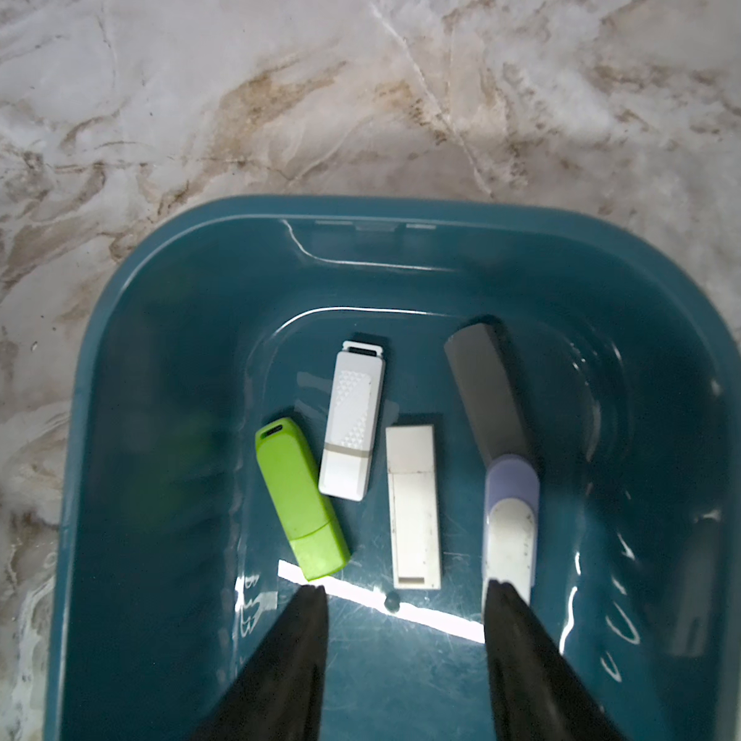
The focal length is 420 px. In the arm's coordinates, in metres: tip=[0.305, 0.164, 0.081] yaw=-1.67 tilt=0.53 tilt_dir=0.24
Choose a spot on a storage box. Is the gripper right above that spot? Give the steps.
Storage box: pixel (144, 514)
Spot straight below the gripper: (440, 524)
Error right in the image ≈ -0.089 m
Error up in the image ≈ 0.008 m
Image right, in the arm's axes = (cos(yaw), sin(yaw)) = (cos(-1.67), sin(-1.67)) = (-0.099, -0.995)
Image up, in the arm's axes = (-sin(yaw), cos(yaw)) = (0.995, -0.099)
Move = error right × image right + error up × image up = -0.089 × (-0.099, -0.995) + 0.008 × (0.995, -0.099) = (0.017, 0.088) m
Target = tip + move = (0.305, 0.164) + (0.017, 0.088) = (0.322, 0.252) m
Distance to move = √(0.017² + 0.088²) = 0.090 m
Lined up (within 0.02 m)? 0.090 ≥ 0.02, so no
